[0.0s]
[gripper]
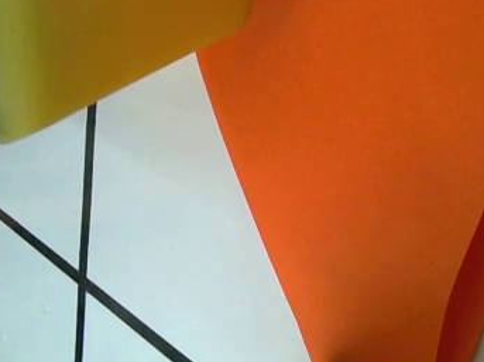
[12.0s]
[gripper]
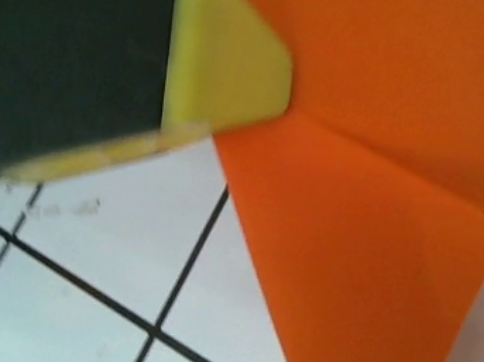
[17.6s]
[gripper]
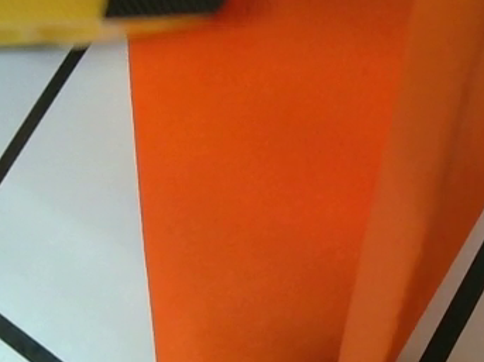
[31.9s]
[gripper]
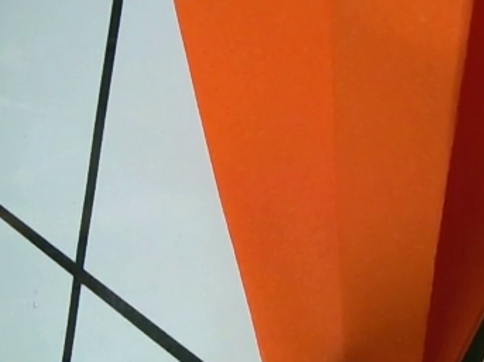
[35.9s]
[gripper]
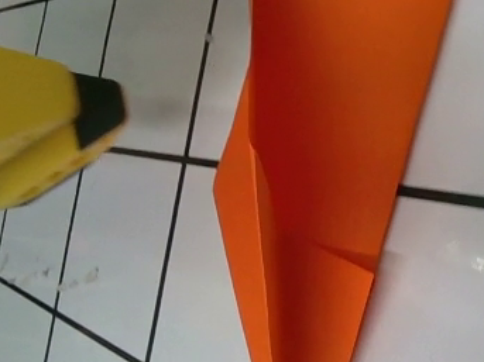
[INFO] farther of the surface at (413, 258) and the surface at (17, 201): surface at (17, 201)
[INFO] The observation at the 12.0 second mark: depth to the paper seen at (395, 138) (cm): 14.2
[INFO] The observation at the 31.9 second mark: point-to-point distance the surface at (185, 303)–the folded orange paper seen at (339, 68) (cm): 6.2
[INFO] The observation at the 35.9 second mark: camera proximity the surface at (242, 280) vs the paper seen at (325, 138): paper seen at (325, 138)
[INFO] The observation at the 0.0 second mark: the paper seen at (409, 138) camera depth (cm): 7.6
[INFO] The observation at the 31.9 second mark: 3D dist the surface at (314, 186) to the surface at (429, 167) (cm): 2.2
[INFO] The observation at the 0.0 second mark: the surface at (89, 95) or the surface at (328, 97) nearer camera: surface at (89, 95)
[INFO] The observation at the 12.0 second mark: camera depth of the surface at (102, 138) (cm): 10.2
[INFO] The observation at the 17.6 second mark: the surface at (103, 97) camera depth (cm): 12.8
